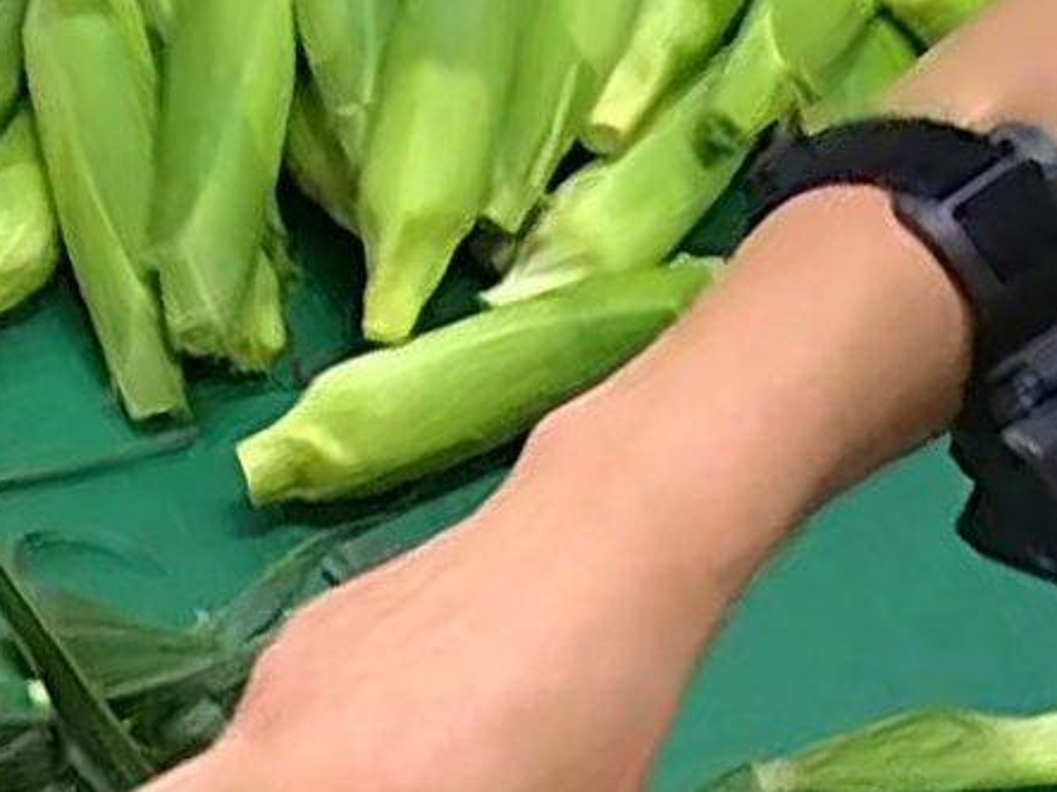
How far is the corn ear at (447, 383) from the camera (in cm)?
74.9
